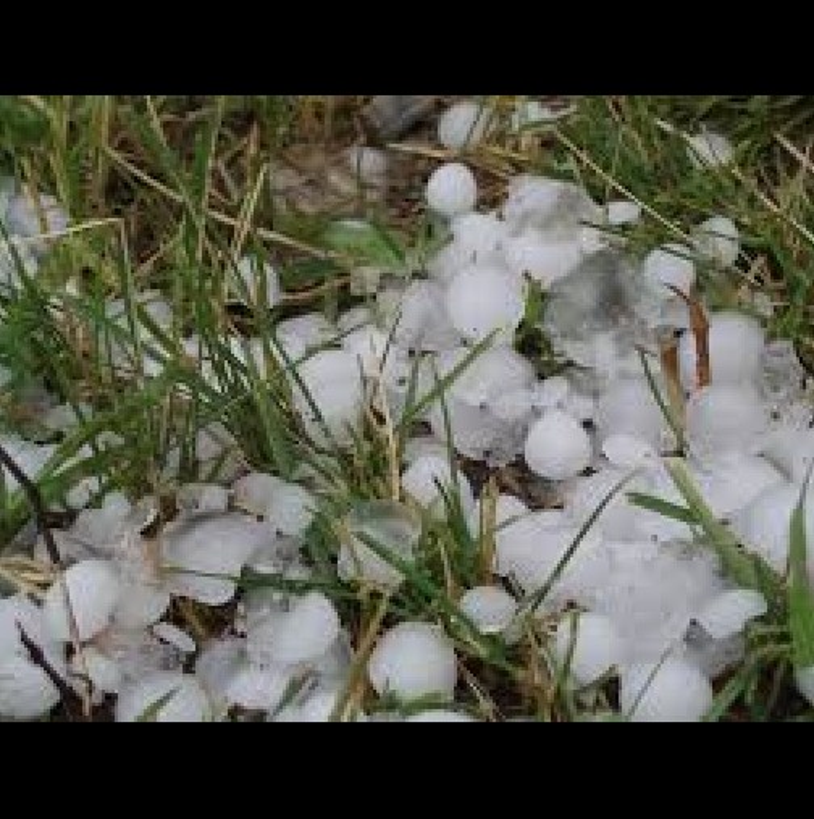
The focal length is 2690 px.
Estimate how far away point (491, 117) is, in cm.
57.4
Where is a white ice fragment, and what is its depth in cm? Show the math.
Location: (209, 554)
Edges: (167, 585), (257, 522)
Span in the image = sqrt((257 - 167)^2 + (585 - 522)^2) = 110 px
Actual span ≈ 1.9 cm
Depth = focal length * actual span / span in the image = 2690 * 1.9 / 110 = 46.5 cm
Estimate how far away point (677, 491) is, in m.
0.470
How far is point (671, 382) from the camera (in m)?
0.495
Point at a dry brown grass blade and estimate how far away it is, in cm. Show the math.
Location: (698, 336)
Edges: (690, 294), (708, 385)
Span in the image = sqrt((708 - 690)^2 + (385 - 294)^2) = 93 px
Actual span ≈ 1.7 cm
Depth = focal length * actual span / span in the image = 2690 * 1.7 / 93 = 49.2 cm
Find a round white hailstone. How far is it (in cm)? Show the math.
Location: (543, 551)
Edges: (495, 551), (598, 548)
Span in the image = sqrt((598 - 495)^2 + (551 - 548)^2) = 103 px
Actual span ≈ 1.8 cm
Depth = focal length * actual span / span in the image = 2690 * 1.8 / 103 = 47.0 cm
